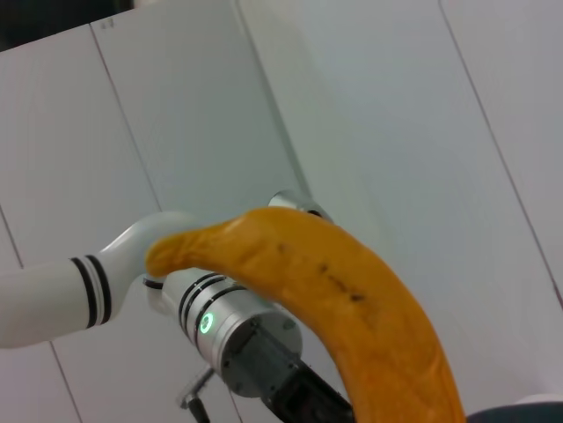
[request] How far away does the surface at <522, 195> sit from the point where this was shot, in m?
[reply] 0.535 m
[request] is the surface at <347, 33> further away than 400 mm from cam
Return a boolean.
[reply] true
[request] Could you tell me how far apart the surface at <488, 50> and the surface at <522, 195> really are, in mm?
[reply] 145 mm
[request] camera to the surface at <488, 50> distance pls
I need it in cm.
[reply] 51.1 cm
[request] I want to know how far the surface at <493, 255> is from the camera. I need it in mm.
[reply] 613 mm
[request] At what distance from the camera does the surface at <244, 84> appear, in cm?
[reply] 131.1 cm
